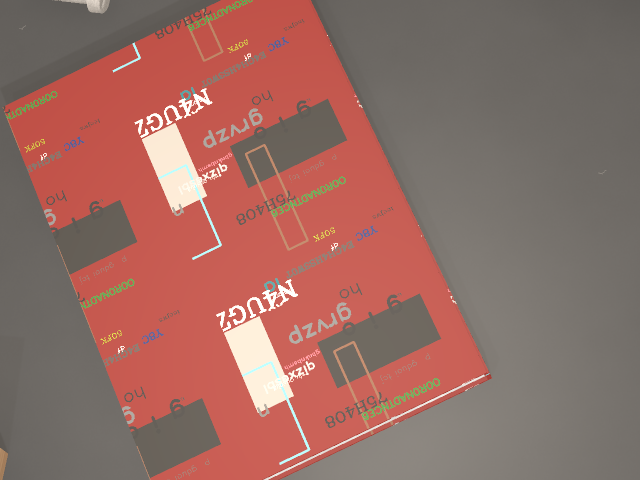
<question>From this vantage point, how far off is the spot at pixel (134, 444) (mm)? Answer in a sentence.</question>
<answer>The depth is 995 millimeters.</answer>
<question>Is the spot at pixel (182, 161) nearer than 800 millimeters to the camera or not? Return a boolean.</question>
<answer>False</answer>
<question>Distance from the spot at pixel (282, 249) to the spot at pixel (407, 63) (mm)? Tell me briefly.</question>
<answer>roughly 109 millimeters</answer>
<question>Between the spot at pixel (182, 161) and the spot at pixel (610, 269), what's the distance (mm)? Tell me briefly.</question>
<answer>Just about 207 millimeters.</answer>
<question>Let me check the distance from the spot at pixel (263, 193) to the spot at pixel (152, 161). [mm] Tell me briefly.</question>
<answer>Looks like 58 millimeters.</answer>
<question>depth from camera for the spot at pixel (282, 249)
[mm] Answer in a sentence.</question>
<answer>It's 1001 millimeters away.</answer>
